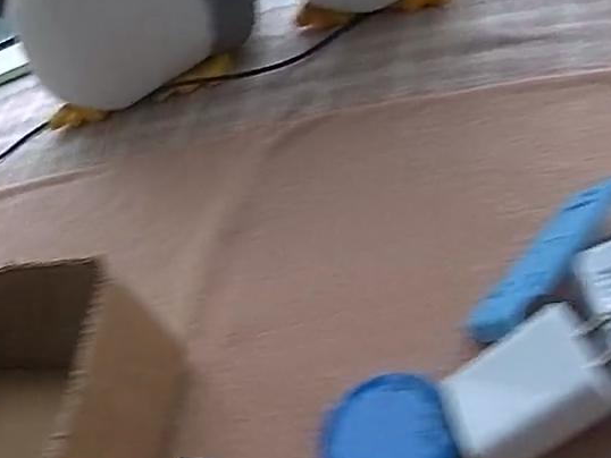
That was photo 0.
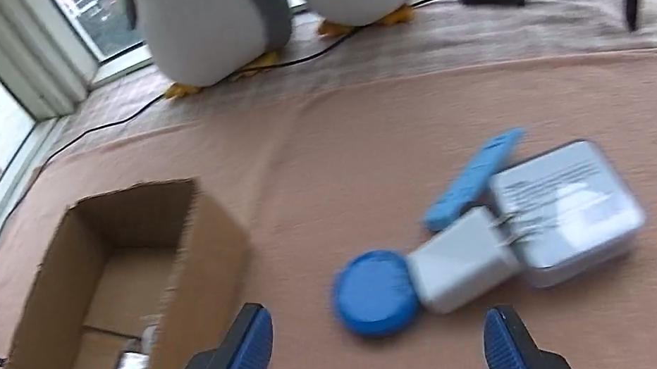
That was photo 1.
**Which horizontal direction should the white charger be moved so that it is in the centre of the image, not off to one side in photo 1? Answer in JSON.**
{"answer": "left"}

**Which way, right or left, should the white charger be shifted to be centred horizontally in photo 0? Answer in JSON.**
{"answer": "left"}

